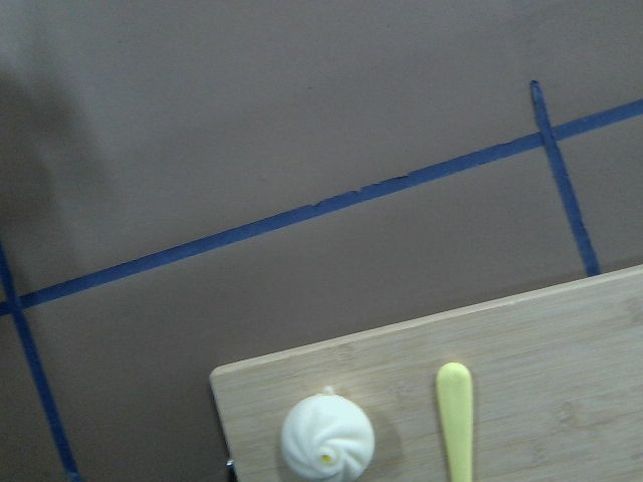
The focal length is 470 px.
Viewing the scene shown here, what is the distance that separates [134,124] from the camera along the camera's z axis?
1.108ft

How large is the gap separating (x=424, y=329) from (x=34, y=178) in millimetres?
301

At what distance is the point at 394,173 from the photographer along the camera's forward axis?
0.326 meters

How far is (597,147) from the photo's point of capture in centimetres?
31.7

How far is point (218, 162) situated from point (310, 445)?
7.85 inches

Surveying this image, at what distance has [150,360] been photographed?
0.340 m

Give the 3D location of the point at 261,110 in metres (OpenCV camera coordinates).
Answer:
(-0.043, -0.094, 0.332)

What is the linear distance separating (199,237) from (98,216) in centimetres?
7.6

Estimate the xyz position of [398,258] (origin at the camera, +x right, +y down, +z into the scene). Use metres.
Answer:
(0.053, 0.010, 0.327)

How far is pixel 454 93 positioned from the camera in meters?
0.322

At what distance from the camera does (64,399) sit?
1.132 feet

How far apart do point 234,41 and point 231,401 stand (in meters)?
0.252

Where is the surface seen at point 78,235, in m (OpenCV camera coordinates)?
(-0.178, -0.006, 0.342)

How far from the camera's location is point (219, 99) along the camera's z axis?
33.3 cm

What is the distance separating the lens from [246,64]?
332 mm

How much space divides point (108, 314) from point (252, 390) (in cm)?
12.1

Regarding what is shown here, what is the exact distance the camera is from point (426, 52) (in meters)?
0.323

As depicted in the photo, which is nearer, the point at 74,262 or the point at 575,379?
the point at 575,379

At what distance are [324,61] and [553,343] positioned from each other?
24.6 centimetres

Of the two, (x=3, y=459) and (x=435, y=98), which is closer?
(x=435, y=98)
